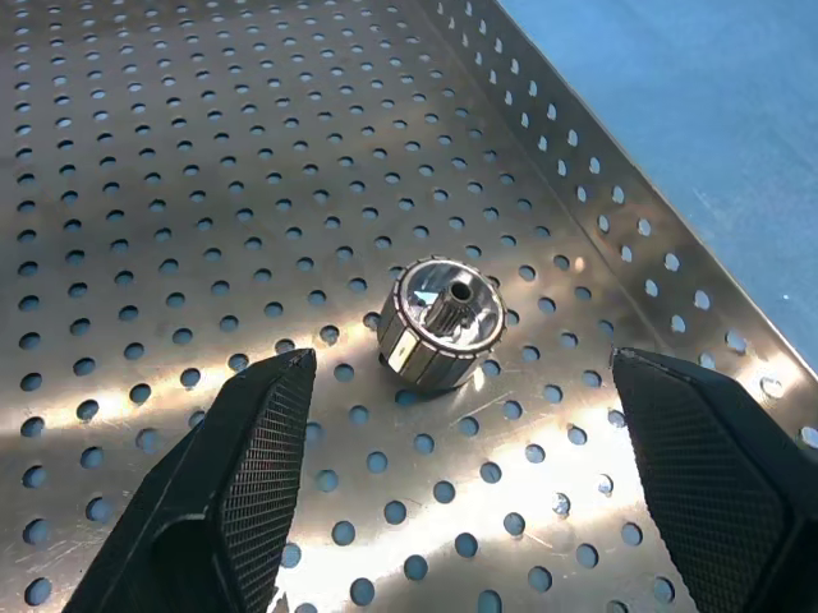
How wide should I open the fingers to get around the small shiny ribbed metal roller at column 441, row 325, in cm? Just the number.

3.6

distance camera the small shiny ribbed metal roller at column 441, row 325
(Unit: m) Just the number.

0.158

